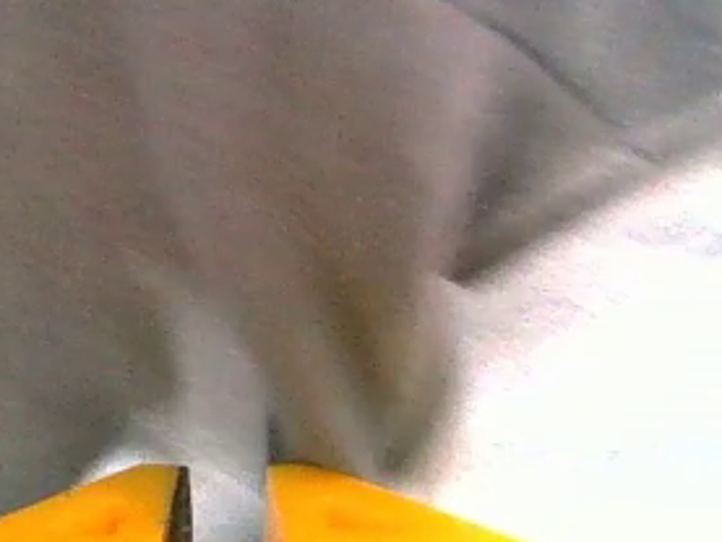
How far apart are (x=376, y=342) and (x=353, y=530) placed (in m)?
0.02

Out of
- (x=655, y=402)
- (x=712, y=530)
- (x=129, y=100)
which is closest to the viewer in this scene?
(x=129, y=100)

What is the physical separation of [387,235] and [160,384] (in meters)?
0.02

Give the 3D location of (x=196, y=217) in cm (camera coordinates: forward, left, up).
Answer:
(8.3, 1.3, 0.4)

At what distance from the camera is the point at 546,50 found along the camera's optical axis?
0.279ft

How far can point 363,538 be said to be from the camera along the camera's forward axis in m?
0.08

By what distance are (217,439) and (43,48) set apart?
4.4 cm

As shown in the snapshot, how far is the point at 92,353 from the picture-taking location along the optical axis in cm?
8.8

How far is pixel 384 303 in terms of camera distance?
0.320ft

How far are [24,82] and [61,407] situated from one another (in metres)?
0.03

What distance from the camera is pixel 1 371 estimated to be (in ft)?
0.29

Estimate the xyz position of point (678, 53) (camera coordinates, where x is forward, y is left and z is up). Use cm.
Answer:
(9.0, -2.7, 1.9)

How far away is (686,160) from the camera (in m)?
0.10

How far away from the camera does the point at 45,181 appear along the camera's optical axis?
77 millimetres

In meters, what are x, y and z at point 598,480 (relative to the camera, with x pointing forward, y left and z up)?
(0.132, -0.028, -0.024)

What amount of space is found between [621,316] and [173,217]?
0.05 m

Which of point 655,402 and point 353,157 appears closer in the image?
point 353,157

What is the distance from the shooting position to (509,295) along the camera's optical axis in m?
0.10

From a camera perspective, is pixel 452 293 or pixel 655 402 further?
pixel 655 402

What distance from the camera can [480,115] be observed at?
0.286ft

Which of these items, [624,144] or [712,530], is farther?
[712,530]

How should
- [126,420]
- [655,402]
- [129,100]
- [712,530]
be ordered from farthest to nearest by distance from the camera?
1. [712,530]
2. [655,402]
3. [126,420]
4. [129,100]
